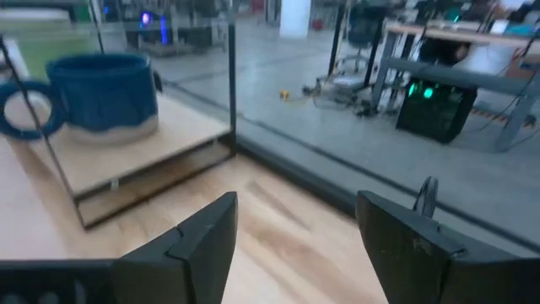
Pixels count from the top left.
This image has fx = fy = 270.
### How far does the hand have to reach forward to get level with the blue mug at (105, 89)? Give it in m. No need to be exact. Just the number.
0.20

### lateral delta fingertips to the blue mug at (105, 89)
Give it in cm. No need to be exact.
left: 19

